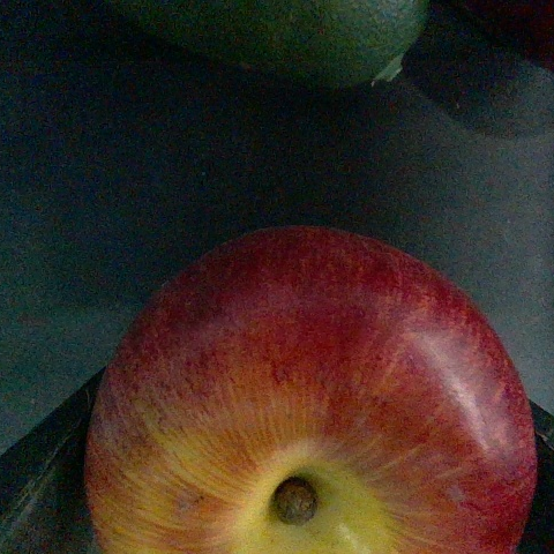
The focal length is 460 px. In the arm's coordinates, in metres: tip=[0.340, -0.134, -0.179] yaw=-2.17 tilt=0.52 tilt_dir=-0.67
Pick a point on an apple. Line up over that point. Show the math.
Apple: pixel (313, 391)
Spot straight below the gripper: (292, 385)
Gap right in the picture ≈ -0.002 m
Gap up in the picture ≈ 0.008 m
Picture right, in the arm's axes = (cos(yaw), sin(yaw)) = (cos(-2.17), sin(-2.17)) = (-0.564, -0.826)
Picture up, in the arm's axes = (-sin(yaw), cos(yaw)) = (0.826, -0.564)
Move = gap right × picture right + gap up × picture up = -0.002 × (-0.564, -0.826) + 0.008 × (0.826, -0.564) = (0.008, -0.003) m
Goal = tip + move = (0.340, -0.134) + (0.008, -0.003) = (0.348, -0.137) m
Distance to move = √(0.008² + (-0.003)²) = 0.009 m
Lined up already (within 0.02 m)? 0.009 < 0.02, so yes
